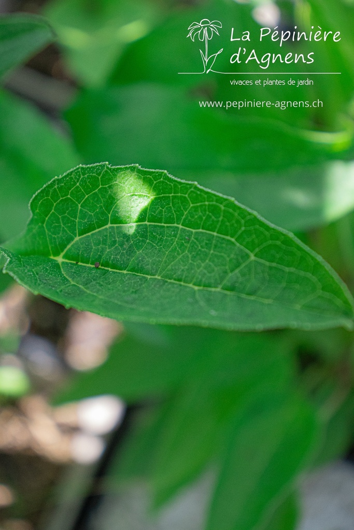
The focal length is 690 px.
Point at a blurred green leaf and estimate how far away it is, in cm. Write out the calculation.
Position in the image: (216, 406)
Edges: (153, 488), (272, 337)
Size in pixels = √((272 - 153)² + (488 - 337)²) = 192 px
Real size ≈ 6.5 cm
Distance from the camera = focal length · real size / size in pixels = 690 · 6.5 / 192 = 23.4 cm
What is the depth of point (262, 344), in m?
0.23
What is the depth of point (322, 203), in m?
0.17
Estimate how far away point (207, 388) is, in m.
0.23
